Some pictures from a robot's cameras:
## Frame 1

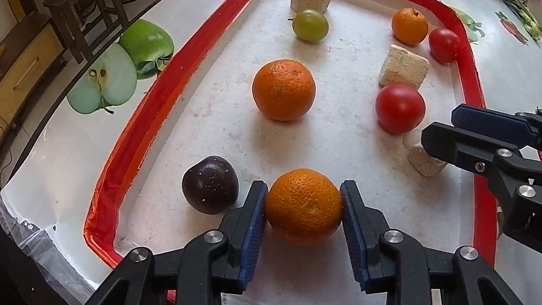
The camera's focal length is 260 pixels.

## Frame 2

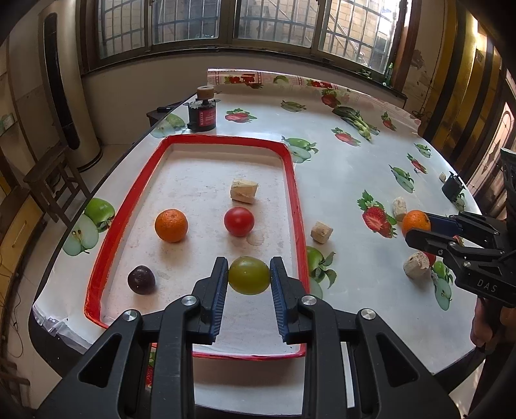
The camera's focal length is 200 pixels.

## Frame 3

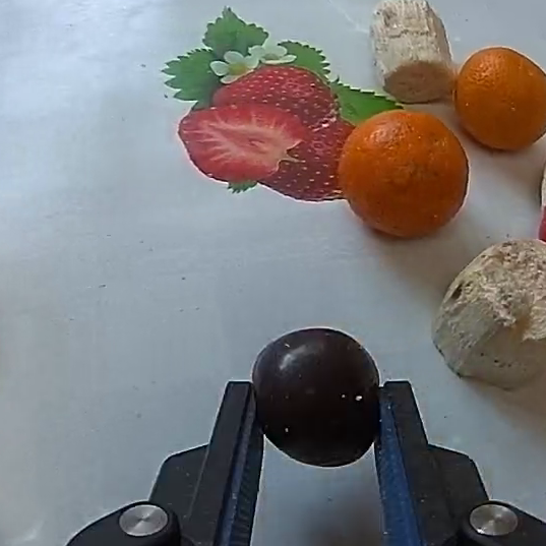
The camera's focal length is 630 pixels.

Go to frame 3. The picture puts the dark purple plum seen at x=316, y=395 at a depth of 4 inches.
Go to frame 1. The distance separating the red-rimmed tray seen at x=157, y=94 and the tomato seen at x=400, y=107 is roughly 5 inches.
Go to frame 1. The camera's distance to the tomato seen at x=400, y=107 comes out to 6 inches.
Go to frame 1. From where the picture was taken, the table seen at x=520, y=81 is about 9 inches away.
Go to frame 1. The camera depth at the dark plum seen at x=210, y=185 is 4 inches.
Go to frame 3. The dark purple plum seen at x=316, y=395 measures 1 inch across.
